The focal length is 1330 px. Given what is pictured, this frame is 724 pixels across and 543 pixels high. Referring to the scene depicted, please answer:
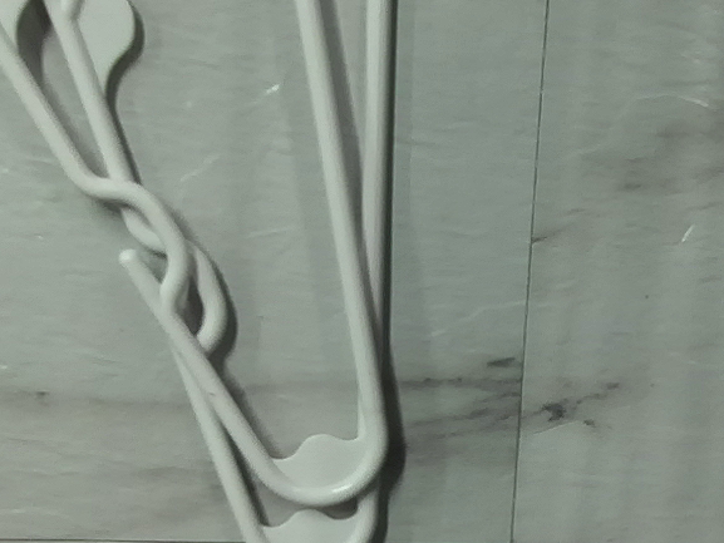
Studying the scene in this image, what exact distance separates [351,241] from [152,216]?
51mm

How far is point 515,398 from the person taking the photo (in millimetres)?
366

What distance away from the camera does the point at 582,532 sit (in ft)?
1.220

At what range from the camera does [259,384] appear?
1.185 feet

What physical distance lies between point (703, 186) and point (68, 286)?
171 millimetres

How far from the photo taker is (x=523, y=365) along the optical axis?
365 mm

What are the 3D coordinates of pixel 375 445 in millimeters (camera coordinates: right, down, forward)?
(4, 47, 359)

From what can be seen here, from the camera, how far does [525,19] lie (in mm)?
353

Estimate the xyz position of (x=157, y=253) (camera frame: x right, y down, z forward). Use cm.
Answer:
(-5.2, -0.4, 35.5)

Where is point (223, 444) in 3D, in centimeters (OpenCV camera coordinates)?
(-3.6, 4.7, 36.0)

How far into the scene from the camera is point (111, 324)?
357 mm

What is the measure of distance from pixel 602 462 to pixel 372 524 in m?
0.068

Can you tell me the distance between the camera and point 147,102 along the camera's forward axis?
351mm

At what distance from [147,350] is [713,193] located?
0.158 metres

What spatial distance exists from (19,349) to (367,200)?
98 millimetres

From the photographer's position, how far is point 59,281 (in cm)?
35.5

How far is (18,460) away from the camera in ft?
1.183

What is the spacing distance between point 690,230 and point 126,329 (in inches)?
6.06
